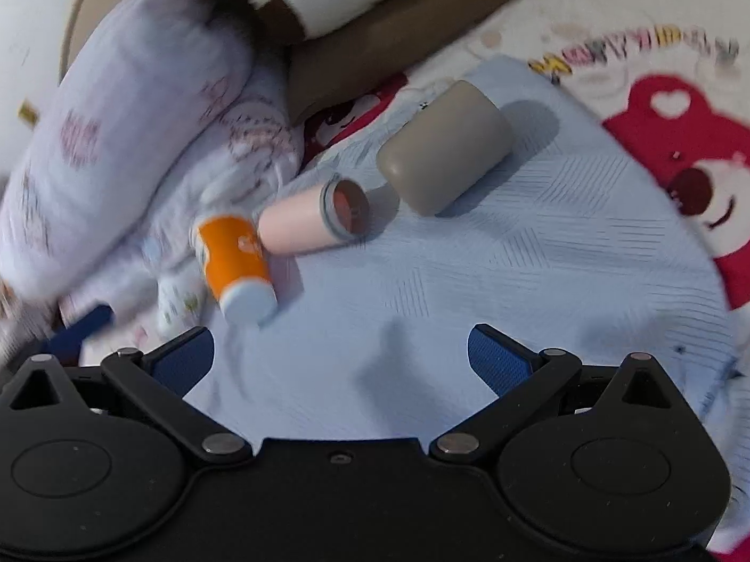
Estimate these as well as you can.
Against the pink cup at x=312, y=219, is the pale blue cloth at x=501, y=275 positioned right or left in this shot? right
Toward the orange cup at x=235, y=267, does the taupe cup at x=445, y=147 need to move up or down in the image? down
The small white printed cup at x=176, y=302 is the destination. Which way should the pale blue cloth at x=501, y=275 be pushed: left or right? left
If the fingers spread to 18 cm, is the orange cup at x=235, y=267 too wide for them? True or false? false
